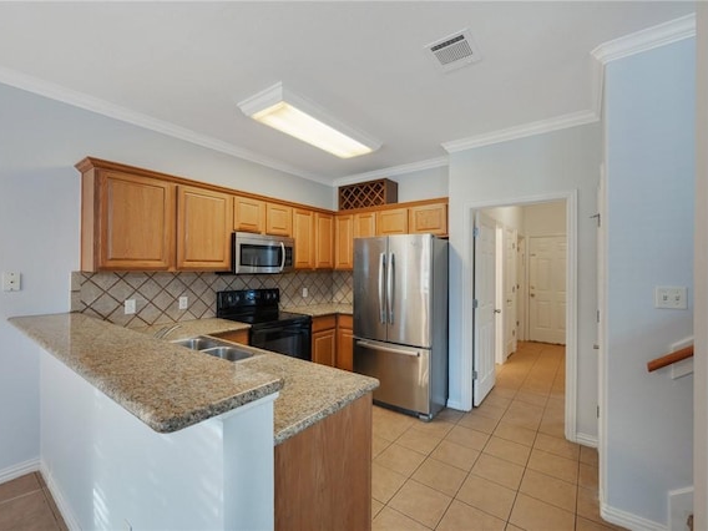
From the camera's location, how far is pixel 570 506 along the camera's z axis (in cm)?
189

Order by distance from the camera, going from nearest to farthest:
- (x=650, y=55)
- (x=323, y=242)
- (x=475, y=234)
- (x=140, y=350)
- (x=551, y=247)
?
(x=140, y=350) < (x=650, y=55) < (x=475, y=234) < (x=323, y=242) < (x=551, y=247)

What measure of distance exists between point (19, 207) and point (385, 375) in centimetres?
314

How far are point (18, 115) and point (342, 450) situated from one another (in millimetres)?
2920

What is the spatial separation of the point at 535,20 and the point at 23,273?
3.42 m

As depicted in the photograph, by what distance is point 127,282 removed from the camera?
8.46 ft

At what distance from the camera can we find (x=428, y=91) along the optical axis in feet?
7.39

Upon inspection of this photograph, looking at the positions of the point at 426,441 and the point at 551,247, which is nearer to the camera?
the point at 426,441

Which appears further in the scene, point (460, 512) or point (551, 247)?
point (551, 247)

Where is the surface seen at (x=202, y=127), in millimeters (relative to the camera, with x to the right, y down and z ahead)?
(-1352, -1230, 2838)

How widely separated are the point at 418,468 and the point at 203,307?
2.31 m

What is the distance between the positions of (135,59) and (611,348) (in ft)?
10.6

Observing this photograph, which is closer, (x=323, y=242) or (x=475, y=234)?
(x=475, y=234)

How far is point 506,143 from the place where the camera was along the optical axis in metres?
2.90

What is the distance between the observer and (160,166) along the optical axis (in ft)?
9.06

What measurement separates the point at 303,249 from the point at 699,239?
328 cm

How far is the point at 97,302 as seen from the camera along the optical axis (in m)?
2.42

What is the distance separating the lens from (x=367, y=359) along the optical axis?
10.9 feet

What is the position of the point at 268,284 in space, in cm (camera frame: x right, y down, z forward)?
(-99, 22, 369)

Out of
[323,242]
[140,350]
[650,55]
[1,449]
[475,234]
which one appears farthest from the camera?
[323,242]

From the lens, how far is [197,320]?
116 inches

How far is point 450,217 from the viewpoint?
3.25 m

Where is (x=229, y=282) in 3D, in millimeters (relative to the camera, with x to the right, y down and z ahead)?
(-1289, 175, 3306)
